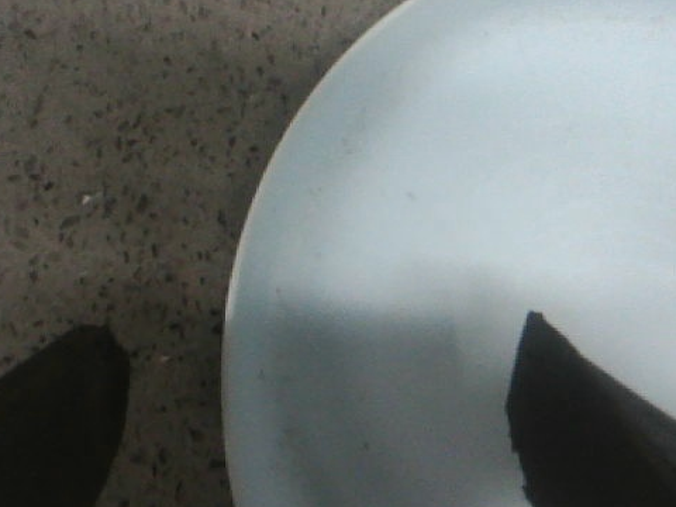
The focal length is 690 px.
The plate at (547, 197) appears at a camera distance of one hundred sixty-six millimetres.
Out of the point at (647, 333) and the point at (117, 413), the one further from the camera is the point at (647, 333).
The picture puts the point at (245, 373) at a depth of one hundred thirty-seven millimetres.
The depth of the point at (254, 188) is one hundred fifty-seven millimetres.
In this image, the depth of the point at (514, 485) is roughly one hundred fifty-seven millimetres.
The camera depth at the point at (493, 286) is one hundred sixty-one millimetres.
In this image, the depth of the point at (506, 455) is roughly one hundred fifty-seven millimetres.
